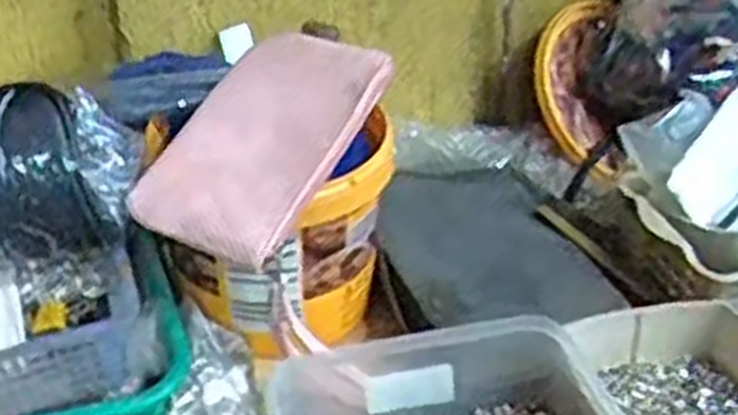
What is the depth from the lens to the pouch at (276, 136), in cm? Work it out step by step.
Edges: (345, 44), (184, 244)
Physical span parallel to the image plane ≈ 17.8 cm
Apparent span = √((345 − 184)² + (244 − 44)²) = 257 px
Focal length ≈ 1020 px
Distance from the camera = focal length × physical span / apparent span = 1020 × 17.8 / 257 = 70.6 cm
